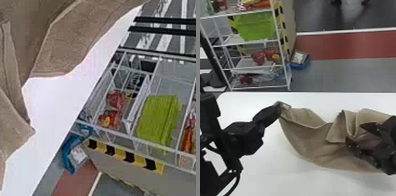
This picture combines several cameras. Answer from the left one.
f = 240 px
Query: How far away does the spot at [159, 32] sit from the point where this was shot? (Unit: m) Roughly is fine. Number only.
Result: 2.3
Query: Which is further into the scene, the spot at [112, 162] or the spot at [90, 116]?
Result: spot at [112, 162]
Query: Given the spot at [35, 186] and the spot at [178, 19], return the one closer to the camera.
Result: spot at [35, 186]
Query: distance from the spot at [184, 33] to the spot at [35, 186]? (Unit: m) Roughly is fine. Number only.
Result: 2.2
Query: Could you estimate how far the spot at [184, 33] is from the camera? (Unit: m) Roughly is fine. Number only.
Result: 2.2
